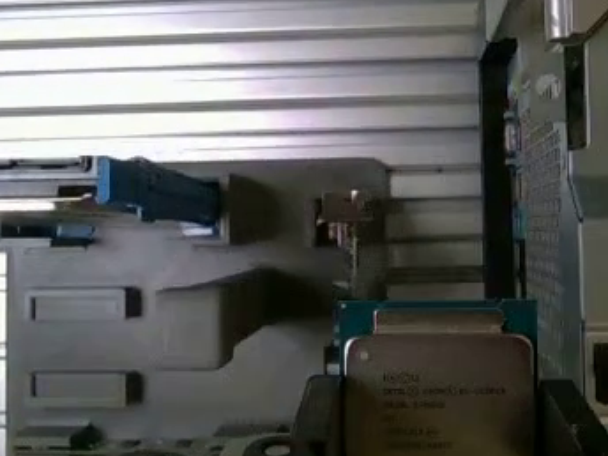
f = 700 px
Work out which of the grey holder at [177, 322] and the cpu at [437, 432] is closer to the camera.
Answer:
the cpu
distance from camera to the spot at [329, 211], in cm?
Answer:
approx. 27.1 centimeters
Less than 20 centimeters from the camera: is that where the spot at [405, 161] is? True or false?
Answer:
false
The cpu at [437, 432] to the grey holder at [177, 322], how far, in cm?
Answer:
approx. 13.8 centimeters
Which sits further from the lens, the spot at [425, 237] or the spot at [529, 433]?
Answer:
the spot at [425, 237]
Determine whether the spot at [266, 158] is located at a distance greater than 20 centimeters from the camera. True or false?
Answer:
true
How far apart are the spot at [266, 158] and the spot at [237, 402] in real space, point to point, in cm?
Answer:
approx. 13.8 centimeters
i need the depth for the spot at [334, 156]
(in cm)
Answer:
approx. 39.8 centimeters
